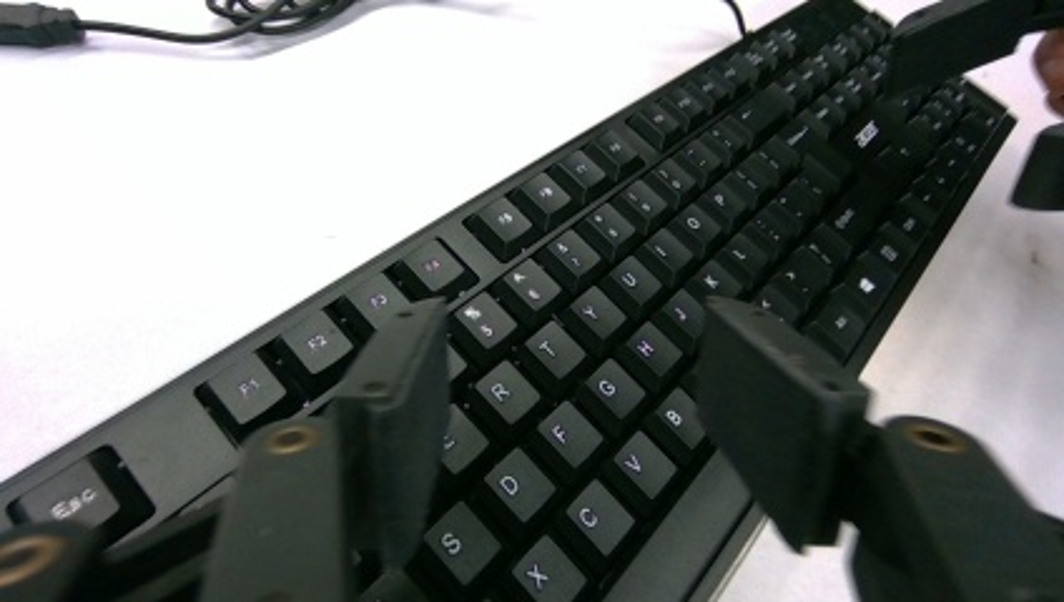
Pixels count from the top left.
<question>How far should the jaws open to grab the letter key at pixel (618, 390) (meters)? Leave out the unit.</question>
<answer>0.015</answer>
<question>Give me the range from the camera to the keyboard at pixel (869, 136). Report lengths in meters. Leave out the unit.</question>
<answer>0.251</answer>
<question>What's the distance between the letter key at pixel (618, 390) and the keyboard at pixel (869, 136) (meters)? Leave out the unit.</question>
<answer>0.195</answer>
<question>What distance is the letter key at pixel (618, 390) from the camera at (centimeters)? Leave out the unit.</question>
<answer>15.1</answer>
